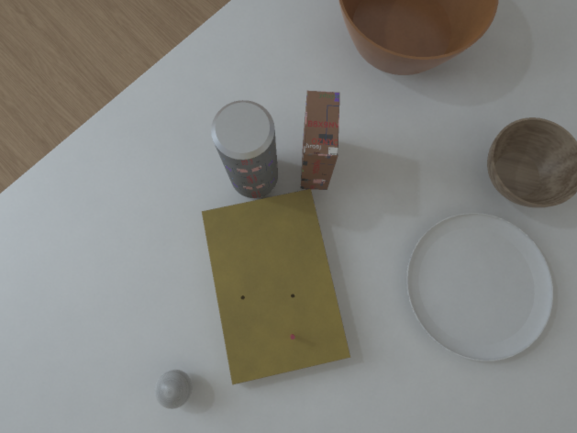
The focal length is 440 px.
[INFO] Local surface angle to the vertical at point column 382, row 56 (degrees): 16
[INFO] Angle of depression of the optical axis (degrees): 78
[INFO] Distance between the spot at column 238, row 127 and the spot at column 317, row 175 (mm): 110
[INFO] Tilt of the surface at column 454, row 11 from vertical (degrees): 22
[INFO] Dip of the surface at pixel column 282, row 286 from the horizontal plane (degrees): 0
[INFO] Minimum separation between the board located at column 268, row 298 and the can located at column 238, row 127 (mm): 5
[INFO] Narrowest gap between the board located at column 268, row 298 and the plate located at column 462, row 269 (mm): 74
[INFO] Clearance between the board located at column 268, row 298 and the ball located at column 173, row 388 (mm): 38
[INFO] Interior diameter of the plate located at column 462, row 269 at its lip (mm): 151
